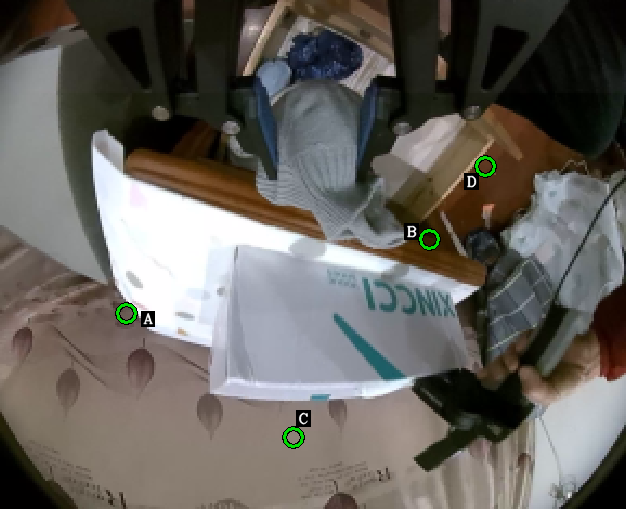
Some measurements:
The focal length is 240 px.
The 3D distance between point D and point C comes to 102 cm.
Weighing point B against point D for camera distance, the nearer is point B.
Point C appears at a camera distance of 38 cm.
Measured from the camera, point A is 38 cm away.
